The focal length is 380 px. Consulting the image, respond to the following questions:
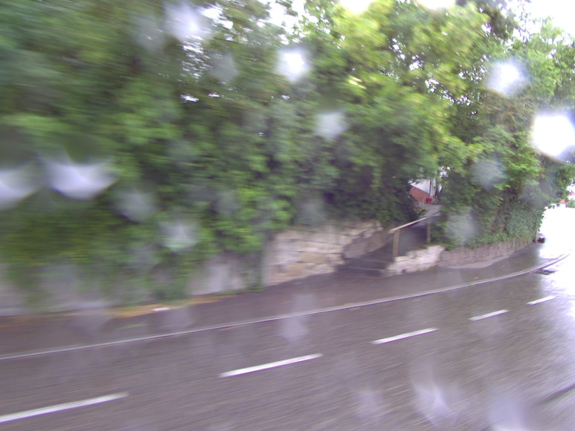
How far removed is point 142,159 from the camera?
6107 millimetres

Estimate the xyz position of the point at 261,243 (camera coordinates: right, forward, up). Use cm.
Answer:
(-51, 748, -53)

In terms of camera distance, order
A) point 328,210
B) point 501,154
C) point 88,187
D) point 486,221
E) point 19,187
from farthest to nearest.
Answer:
point 486,221 > point 501,154 > point 328,210 > point 88,187 > point 19,187

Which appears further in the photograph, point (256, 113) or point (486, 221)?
point (486, 221)

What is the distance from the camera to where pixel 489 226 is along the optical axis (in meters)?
12.8

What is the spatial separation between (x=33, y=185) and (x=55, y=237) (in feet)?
2.69

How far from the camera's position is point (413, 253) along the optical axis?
10119 millimetres

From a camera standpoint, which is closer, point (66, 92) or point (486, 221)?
point (66, 92)

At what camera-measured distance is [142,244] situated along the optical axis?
249 inches

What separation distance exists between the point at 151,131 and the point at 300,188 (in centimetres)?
324

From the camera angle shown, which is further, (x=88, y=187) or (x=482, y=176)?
(x=482, y=176)

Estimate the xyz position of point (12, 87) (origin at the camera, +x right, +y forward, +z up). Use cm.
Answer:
(-341, 484, 153)

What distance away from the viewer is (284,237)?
8050 mm

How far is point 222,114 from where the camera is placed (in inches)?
248

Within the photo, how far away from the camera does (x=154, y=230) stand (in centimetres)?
635

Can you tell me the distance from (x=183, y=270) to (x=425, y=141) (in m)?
5.40

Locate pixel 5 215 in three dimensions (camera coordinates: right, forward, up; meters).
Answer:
(-3.96, 5.49, 0.00)

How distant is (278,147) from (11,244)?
4.24 m

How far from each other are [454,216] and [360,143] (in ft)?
15.1

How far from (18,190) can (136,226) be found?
66.6 inches

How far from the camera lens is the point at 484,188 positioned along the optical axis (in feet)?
38.2

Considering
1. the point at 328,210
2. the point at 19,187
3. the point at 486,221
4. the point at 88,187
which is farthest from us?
the point at 486,221

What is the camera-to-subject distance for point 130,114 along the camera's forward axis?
16.9ft
